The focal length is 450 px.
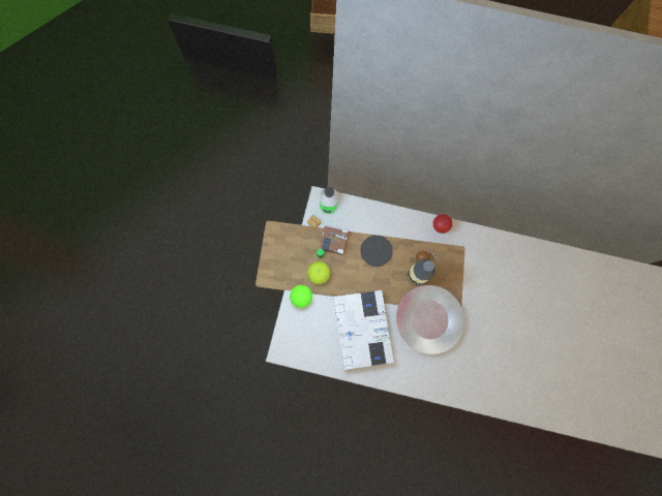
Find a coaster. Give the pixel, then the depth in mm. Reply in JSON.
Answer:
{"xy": [377, 250], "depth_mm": 1457}

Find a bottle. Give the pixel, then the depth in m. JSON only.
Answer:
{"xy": [421, 272], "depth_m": 1.309}

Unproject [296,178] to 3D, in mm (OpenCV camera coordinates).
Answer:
(-192, -387, 2511)

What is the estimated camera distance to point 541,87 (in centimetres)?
127.1

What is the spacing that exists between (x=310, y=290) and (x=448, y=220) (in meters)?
0.49

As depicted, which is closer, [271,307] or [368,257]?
[368,257]

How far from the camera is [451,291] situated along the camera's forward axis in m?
1.44

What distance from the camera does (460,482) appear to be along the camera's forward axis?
217.4 cm

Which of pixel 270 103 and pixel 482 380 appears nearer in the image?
pixel 482 380

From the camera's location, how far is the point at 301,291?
1.36m

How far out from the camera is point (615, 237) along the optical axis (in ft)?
7.06

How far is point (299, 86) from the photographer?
264.3cm

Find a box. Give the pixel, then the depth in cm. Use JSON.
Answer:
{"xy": [333, 240], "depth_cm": 143.6}

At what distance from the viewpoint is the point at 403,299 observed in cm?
140.9

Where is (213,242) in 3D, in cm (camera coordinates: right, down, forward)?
(-62.6, -3.0, 241.5)

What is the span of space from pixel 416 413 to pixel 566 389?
99.3cm

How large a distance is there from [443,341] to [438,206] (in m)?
1.06

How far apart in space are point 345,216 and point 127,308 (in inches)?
56.61

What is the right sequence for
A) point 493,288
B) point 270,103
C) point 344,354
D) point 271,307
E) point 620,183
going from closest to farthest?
1. point 344,354
2. point 493,288
3. point 620,183
4. point 271,307
5. point 270,103

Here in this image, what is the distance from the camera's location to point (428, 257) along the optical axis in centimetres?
142.4
